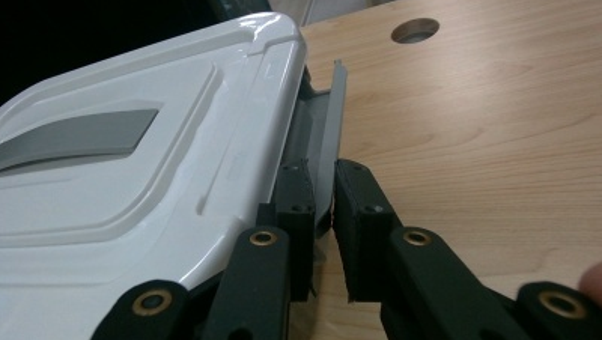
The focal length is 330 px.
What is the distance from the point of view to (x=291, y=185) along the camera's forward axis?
0.087m

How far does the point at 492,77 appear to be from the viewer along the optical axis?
0.884ft

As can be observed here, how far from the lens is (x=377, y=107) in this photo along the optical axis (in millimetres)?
294

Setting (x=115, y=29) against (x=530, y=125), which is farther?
(x=115, y=29)

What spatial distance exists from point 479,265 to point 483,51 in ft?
0.674

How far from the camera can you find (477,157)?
22.5cm

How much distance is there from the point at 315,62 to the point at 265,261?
1.140 ft

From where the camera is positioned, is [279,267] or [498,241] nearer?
[279,267]

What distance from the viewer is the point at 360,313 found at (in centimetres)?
18.8

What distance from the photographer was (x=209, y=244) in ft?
0.258

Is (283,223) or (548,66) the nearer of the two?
(283,223)

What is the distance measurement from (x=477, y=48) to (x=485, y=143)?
0.393 ft

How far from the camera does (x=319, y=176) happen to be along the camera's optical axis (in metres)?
0.100

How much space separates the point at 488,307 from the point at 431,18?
14.74 inches

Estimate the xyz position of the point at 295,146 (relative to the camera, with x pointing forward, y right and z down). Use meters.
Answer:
(0.122, -0.002, -0.009)

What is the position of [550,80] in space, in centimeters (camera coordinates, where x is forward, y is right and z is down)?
(24.8, 18.8, -6.8)

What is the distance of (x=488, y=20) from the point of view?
32.1cm
